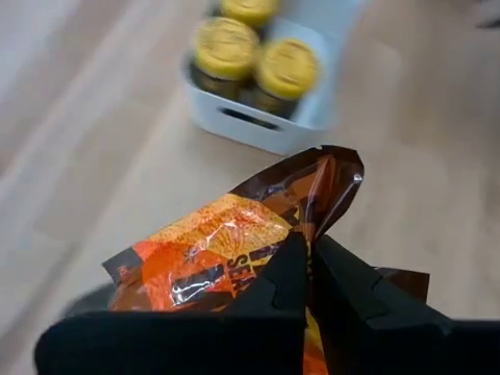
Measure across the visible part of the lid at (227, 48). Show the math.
Real size ≈ 4.6 cm
Edges: (195, 41), (255, 55)
Apparent size = sqrt((255 - 195)^2 + (55 - 41)^2) = 62 px
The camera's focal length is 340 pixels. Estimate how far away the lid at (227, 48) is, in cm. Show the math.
Distance = focal length * real size / apparent size = 340 * 4.6 / 62 = 25.2 cm
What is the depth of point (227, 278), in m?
0.108
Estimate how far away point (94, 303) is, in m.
0.287
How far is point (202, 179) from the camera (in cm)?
33.8
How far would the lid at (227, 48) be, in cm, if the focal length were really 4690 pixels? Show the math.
Distance = focal length * real size / apparent size = 4690 * 4.6 / 62 = 348.0 cm
